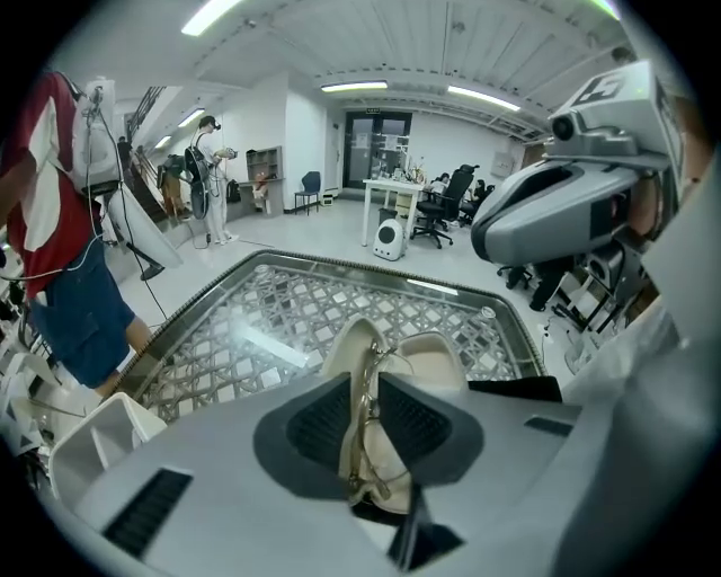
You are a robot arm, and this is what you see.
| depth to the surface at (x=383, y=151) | 3.77 m |
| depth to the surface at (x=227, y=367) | 0.16 m |
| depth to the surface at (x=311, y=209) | 3.39 m |
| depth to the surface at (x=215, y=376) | 0.15 m |
